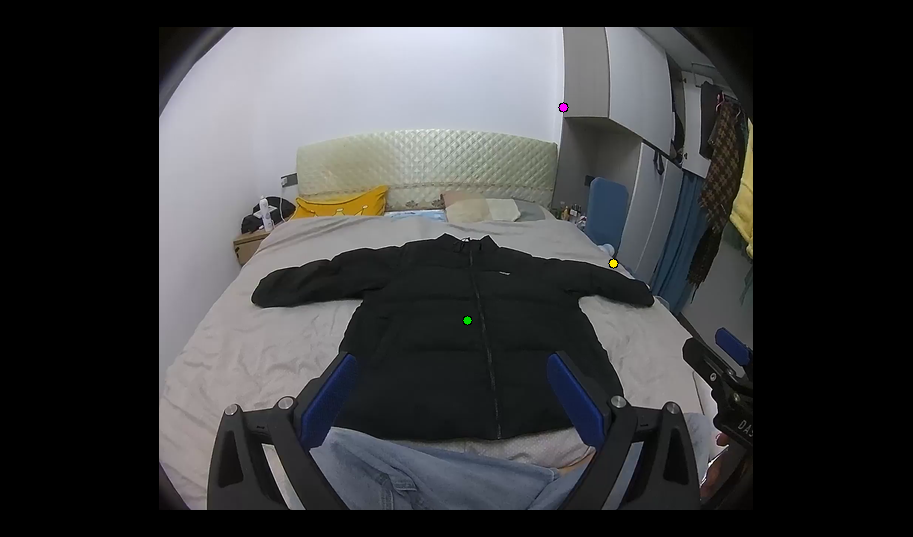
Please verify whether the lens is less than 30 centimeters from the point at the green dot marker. No.
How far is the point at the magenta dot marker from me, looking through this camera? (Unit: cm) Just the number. 116.4
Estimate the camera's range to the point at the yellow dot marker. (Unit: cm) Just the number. 91.2
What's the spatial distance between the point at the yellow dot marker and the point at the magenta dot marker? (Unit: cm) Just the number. 124.5
